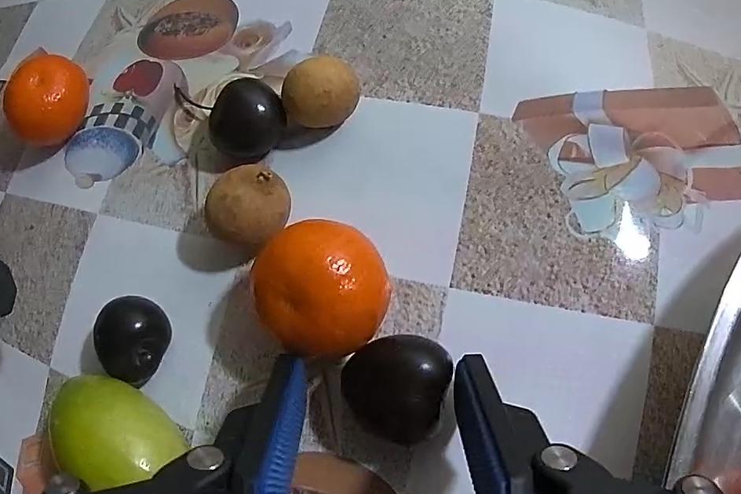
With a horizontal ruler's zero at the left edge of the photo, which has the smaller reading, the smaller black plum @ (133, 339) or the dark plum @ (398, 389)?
The smaller black plum

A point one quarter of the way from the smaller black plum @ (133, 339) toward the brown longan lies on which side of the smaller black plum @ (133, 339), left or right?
Right

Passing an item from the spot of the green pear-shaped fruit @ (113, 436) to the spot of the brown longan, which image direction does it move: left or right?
Right

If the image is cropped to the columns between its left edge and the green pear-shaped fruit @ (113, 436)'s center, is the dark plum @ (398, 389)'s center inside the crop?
No

